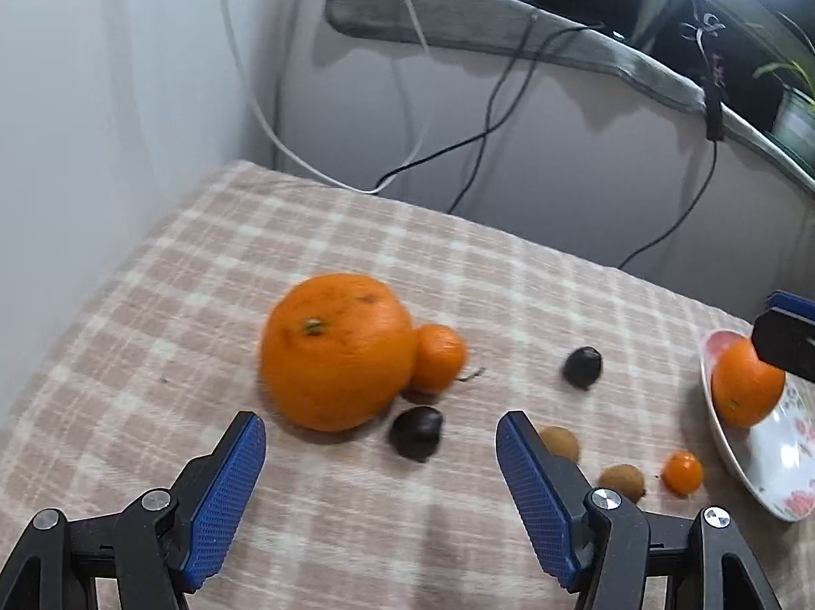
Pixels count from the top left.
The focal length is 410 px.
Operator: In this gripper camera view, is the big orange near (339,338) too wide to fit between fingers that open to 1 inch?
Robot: yes
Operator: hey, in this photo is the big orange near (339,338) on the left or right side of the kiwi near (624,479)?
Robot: left
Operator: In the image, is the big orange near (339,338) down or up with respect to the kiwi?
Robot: up
